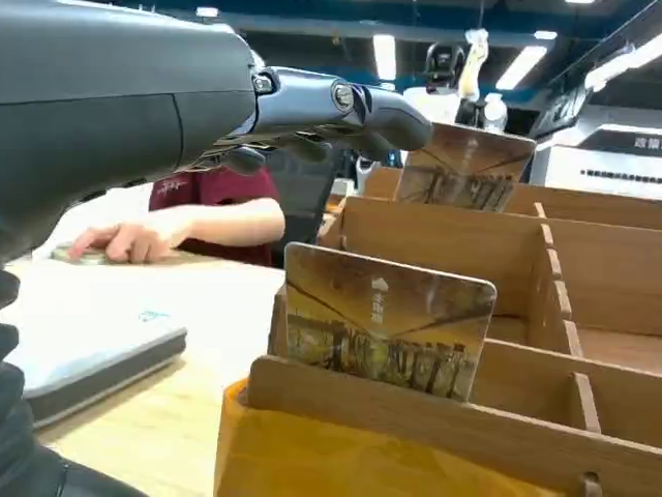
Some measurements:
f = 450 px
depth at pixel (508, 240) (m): 0.245
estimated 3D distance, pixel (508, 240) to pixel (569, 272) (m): 0.039
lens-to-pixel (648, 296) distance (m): 0.248
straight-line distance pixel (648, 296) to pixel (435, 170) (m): 0.135
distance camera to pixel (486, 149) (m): 0.226
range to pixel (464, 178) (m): 0.237
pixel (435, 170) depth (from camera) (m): 0.234
